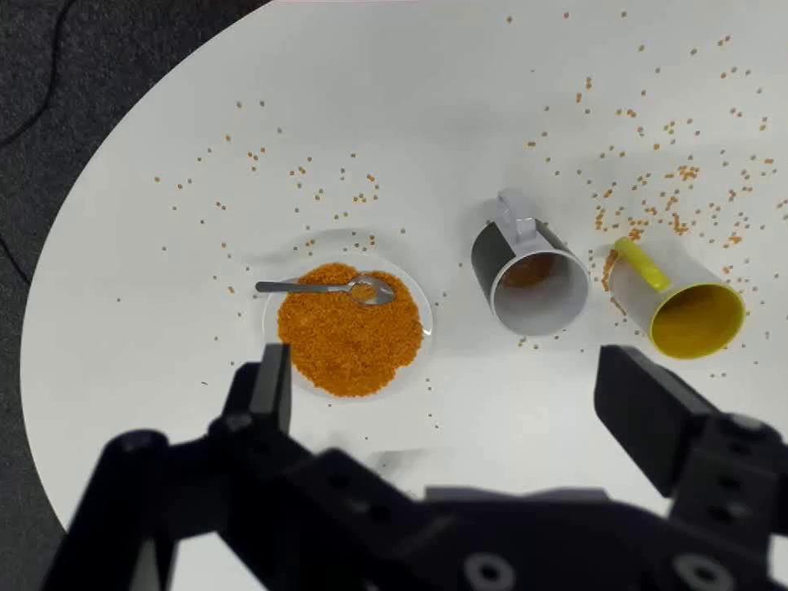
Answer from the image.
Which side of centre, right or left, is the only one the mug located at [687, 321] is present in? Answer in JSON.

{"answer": "right"}

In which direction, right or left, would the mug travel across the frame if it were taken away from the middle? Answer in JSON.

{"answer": "right"}

